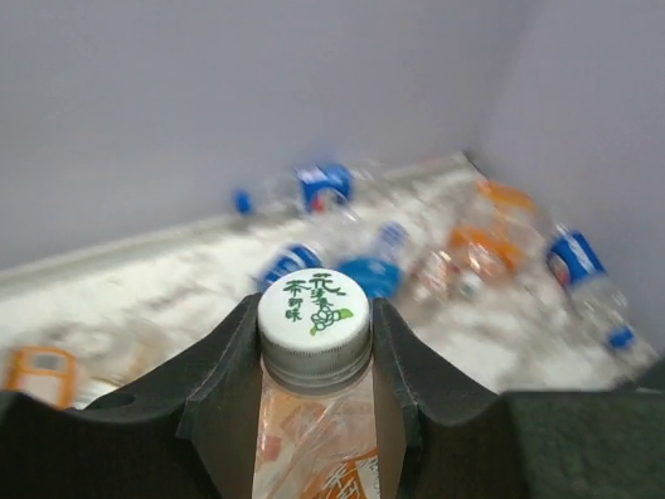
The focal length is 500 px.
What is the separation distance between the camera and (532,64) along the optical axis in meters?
0.762

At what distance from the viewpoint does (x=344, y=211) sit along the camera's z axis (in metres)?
0.760

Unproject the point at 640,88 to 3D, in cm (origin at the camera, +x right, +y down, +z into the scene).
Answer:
(39.9, -20.8, 62.4)

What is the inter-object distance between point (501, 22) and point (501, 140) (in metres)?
0.215

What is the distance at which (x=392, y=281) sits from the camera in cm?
62.4

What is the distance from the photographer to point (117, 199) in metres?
0.622

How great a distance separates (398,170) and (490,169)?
7.49 inches

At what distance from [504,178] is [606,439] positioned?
35.88 inches

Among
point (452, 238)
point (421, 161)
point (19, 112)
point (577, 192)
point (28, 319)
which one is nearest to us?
point (19, 112)

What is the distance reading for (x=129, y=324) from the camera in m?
0.586

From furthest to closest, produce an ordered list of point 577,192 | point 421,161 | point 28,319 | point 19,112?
point 421,161, point 577,192, point 28,319, point 19,112

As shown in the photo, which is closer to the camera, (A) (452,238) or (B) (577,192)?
(A) (452,238)

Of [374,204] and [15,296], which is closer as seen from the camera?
[15,296]

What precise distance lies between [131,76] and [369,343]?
48.9cm

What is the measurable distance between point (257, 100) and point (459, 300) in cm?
37.5

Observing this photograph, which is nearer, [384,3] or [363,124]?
[384,3]

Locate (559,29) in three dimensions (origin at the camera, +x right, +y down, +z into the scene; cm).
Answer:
(33.0, -32.0, 70.3)

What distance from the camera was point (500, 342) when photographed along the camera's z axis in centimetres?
64.3

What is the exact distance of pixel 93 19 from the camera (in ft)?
1.503

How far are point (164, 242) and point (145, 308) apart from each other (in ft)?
0.348

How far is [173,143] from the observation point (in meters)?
0.600

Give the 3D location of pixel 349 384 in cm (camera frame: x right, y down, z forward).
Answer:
(0.4, 3.6, 13.0)

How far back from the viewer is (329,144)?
2.387 feet
